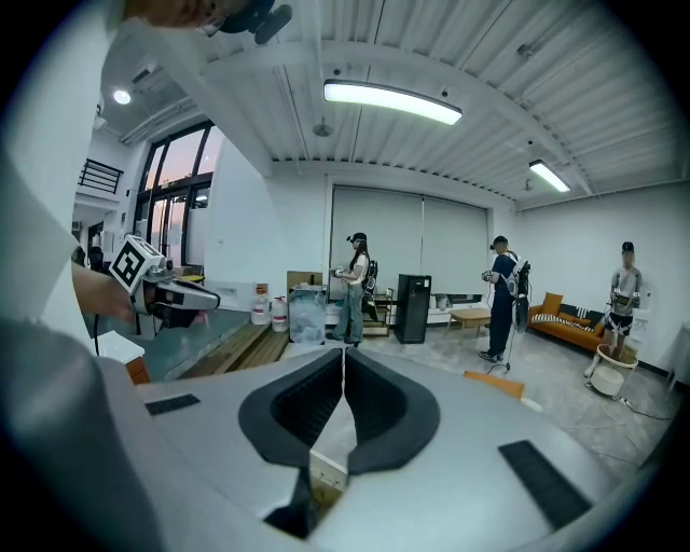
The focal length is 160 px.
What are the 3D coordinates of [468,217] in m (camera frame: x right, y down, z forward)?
(2.695, -1.237, 3.016)

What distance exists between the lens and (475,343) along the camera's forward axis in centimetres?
216.3

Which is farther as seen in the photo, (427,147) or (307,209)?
(307,209)

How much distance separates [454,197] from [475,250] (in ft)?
4.123

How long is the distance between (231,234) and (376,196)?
277.8 cm

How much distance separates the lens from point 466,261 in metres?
3.048

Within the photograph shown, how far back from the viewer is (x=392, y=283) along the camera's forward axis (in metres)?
2.946

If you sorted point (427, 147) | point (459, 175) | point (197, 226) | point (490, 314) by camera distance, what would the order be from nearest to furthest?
point (427, 147)
point (490, 314)
point (459, 175)
point (197, 226)

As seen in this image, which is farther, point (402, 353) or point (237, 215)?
point (237, 215)

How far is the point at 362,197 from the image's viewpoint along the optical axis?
9.379 feet

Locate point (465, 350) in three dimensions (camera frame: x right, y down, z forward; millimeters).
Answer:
(1768, 1158, 1983)

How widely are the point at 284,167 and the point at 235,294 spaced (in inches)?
93.93

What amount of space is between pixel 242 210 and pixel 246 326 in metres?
2.005

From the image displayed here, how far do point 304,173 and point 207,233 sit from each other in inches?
85.48

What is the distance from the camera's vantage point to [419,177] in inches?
104.43

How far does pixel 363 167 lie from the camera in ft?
8.479

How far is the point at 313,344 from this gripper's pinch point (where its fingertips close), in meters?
2.373

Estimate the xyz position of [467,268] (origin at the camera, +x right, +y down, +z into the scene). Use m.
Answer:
(2.610, -0.091, 3.058)

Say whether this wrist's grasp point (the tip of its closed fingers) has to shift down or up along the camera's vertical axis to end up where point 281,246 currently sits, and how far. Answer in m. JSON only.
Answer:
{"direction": "up", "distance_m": 0.511}

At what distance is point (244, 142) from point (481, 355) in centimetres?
426.7

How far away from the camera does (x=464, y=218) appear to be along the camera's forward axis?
301.0 centimetres

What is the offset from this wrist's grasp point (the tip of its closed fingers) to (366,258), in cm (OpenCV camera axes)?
(27.2, -25.5, 206.6)

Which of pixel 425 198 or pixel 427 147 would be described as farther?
pixel 425 198

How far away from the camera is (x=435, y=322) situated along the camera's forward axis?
2911mm

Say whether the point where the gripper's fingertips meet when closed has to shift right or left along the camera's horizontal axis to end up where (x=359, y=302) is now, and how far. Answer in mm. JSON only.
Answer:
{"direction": "right", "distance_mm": 184}

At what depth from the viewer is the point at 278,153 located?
224.0 centimetres

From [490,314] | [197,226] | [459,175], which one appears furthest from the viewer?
[197,226]
